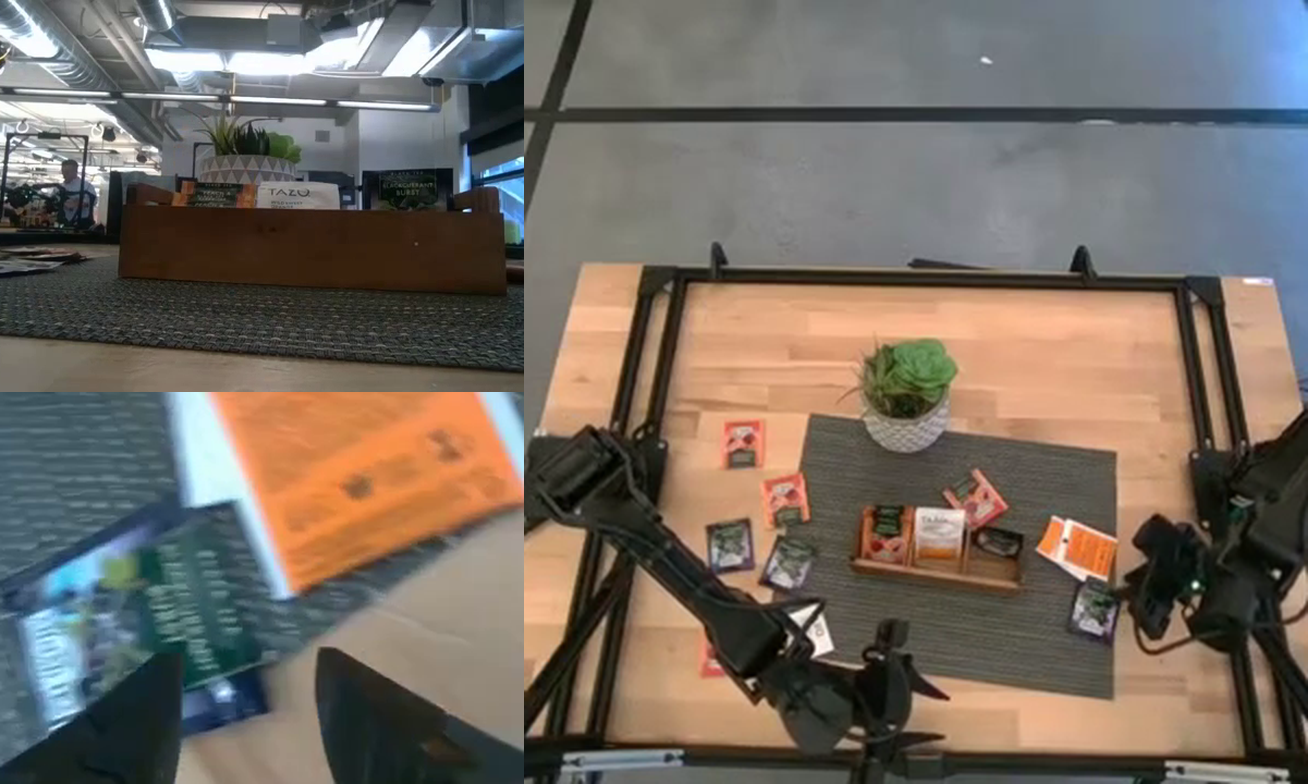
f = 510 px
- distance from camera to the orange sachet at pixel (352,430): 4.6 in.
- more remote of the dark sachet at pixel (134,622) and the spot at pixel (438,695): The dark sachet at pixel (134,622).
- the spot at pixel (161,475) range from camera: 5.4 in.
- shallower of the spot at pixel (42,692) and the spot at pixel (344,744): The spot at pixel (344,744).
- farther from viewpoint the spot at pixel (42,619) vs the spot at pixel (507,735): The spot at pixel (42,619).
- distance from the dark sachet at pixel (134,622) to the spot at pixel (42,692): 1.5 in.
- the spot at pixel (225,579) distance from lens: 5.1 in.
